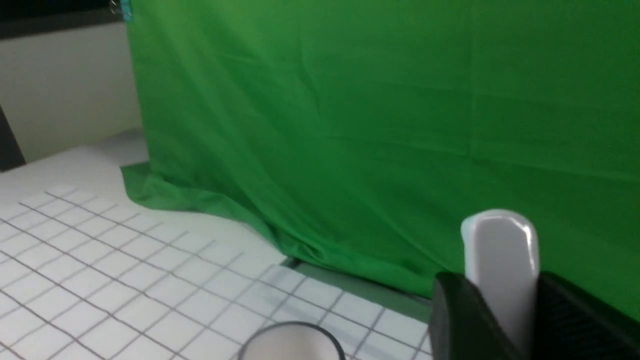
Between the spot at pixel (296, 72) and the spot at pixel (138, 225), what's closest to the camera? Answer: The spot at pixel (296, 72) is the nearer one.
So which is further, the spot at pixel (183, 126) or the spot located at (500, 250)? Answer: The spot at pixel (183, 126), by depth.
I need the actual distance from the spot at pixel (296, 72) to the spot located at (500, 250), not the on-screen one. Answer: roughly 42.9 cm
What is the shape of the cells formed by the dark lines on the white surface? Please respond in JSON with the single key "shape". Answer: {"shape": "square"}
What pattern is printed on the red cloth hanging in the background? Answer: The cloth in the background is green rather than red, and it appears plain.
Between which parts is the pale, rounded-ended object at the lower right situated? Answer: Between the dark gripper fingers
